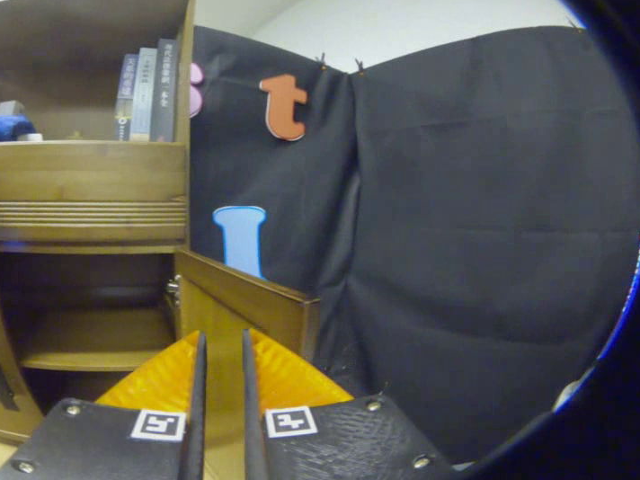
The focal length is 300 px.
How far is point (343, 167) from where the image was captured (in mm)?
998

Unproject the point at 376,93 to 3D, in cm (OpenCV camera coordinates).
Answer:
(26.6, -62.1, 100.2)

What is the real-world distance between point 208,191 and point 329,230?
423 mm

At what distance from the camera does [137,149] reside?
282mm

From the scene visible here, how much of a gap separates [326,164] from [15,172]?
88.1cm

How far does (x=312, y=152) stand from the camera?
932 millimetres

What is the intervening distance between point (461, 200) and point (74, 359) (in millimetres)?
974

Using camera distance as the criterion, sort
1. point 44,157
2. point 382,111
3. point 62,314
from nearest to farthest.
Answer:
point 44,157 < point 62,314 < point 382,111

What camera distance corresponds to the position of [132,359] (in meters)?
0.339

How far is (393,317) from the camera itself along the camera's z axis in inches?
34.70

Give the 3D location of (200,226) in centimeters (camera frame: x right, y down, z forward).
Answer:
(-32.0, -3.8, 72.9)

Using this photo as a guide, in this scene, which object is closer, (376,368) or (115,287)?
(115,287)

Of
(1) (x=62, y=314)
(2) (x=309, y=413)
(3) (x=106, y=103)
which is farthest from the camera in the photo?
(3) (x=106, y=103)

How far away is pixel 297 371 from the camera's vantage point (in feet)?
0.353

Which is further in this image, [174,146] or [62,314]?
[62,314]

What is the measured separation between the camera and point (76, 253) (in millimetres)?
248

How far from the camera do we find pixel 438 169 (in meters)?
0.837

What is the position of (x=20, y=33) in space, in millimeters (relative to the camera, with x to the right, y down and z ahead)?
(-642, -568, 215)

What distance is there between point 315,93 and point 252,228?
0.652 metres

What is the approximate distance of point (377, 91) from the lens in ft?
3.279

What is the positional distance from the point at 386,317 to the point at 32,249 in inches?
36.06

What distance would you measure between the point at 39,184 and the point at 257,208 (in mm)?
622

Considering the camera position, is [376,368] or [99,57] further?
[376,368]
